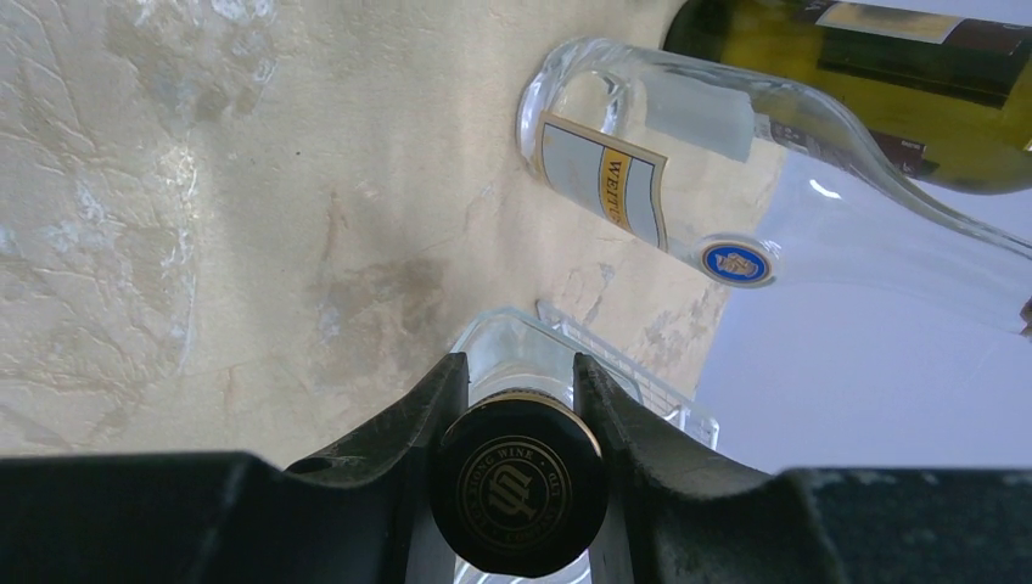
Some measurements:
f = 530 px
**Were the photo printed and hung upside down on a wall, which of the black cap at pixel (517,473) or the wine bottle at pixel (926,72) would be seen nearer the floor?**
the wine bottle

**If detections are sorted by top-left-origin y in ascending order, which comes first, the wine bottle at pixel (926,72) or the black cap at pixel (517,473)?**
the wine bottle

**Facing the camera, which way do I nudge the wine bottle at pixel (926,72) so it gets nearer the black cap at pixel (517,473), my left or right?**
right

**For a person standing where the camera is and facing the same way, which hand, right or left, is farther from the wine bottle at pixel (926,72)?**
left

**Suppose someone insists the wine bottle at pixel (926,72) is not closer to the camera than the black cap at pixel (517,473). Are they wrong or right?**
right

